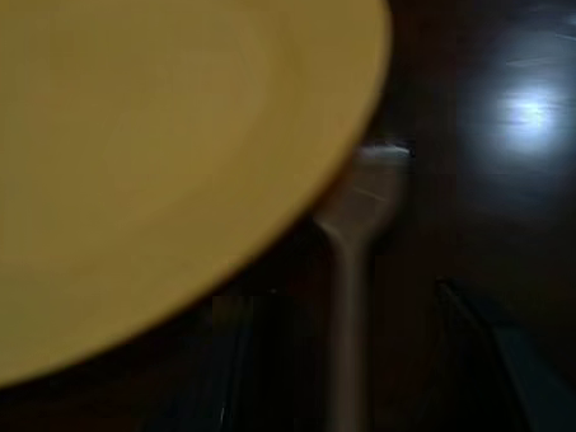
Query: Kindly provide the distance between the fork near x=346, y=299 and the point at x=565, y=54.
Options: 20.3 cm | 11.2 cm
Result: 11.2 cm
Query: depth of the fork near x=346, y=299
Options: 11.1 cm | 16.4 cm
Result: 11.1 cm
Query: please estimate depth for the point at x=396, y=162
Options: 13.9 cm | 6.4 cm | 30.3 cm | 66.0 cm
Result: 13.9 cm
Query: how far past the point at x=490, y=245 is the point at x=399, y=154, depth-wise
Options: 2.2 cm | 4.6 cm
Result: 2.2 cm
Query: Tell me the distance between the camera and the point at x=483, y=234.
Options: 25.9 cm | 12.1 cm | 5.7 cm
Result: 12.1 cm
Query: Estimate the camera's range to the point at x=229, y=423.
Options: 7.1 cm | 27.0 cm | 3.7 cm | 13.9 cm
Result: 7.1 cm
